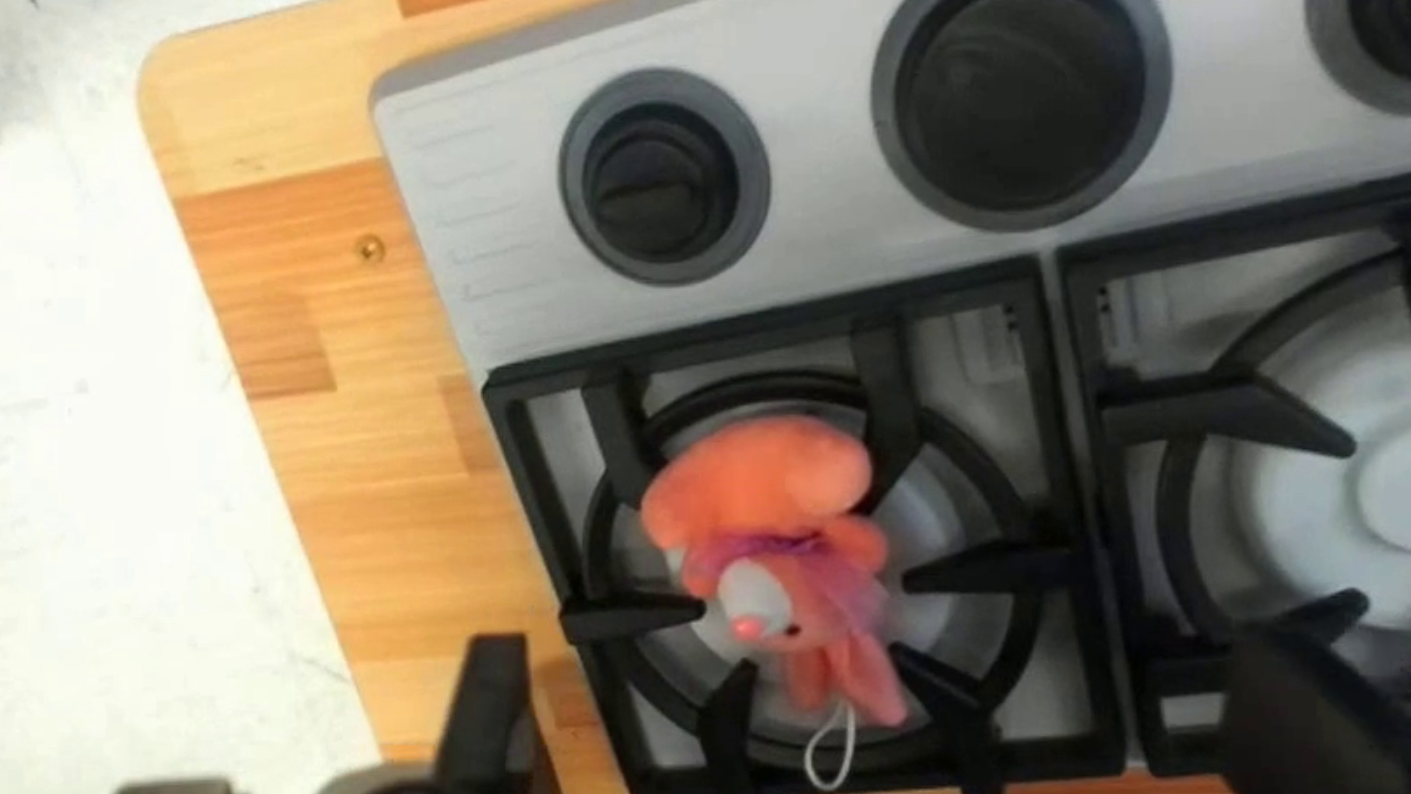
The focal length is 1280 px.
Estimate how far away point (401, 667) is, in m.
0.403
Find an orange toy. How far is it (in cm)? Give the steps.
Position in the image: (754, 494)
Edge pixels: (697, 597), (884, 560)
Apparent size = √((884 − 697)² + (597 − 560)²) = 191 px
Physical size ≈ 4.4 cm
Depth = focal length × physical size ÷ apparent size = 1280 × 4.4 ÷ 191 = 29.5 cm
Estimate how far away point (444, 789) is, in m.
0.115
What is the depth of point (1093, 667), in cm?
31.1
